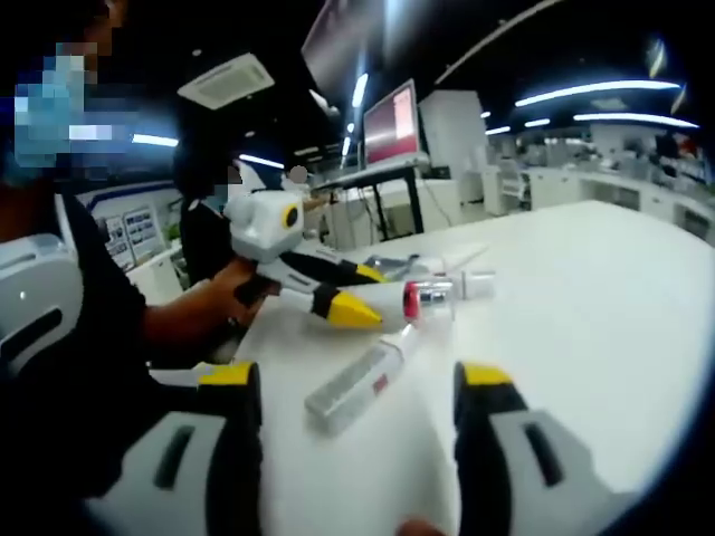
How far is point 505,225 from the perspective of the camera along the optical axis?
49.6 centimetres

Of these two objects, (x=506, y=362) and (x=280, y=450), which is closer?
(x=280, y=450)

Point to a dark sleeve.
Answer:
[67,369]

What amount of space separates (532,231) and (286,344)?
53.1cm

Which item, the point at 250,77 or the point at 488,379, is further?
the point at 250,77

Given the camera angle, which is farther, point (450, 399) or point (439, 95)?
point (439, 95)

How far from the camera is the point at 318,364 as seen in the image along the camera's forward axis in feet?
0.727

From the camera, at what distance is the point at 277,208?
0.723 ft

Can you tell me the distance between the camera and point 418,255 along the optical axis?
1.439ft

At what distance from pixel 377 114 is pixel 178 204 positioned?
6075mm

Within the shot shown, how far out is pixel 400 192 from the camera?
1.965 meters

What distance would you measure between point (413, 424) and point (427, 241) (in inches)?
16.69

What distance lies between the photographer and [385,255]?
48.9 cm

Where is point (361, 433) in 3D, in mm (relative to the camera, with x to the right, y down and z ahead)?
(3, 123, 138)

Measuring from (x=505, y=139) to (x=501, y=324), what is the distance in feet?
19.671

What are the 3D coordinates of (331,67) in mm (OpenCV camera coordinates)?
(-98, -762, 665)

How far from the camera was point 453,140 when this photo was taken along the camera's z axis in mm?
4085

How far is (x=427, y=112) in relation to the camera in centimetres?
432.5
